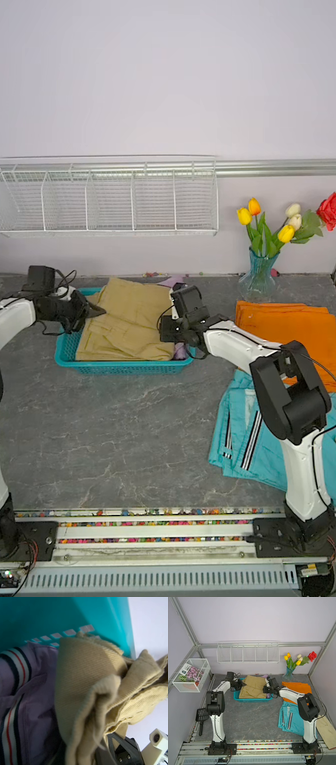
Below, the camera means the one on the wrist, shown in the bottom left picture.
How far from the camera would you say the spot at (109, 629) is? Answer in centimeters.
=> Roughly 6.9 cm.
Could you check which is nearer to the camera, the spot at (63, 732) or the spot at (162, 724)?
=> The spot at (63, 732).
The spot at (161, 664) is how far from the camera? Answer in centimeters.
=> Roughly 7.4 cm.
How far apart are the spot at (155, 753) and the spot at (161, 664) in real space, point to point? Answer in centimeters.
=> Roughly 20.2 cm.
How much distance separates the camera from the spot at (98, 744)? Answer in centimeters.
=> Roughly 6.3 cm.
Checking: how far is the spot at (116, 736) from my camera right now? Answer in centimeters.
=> Roughly 20.6 cm.
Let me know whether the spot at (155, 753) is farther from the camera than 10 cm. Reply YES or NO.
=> YES.
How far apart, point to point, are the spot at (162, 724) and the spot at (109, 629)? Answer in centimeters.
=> Roughly 78.1 cm.
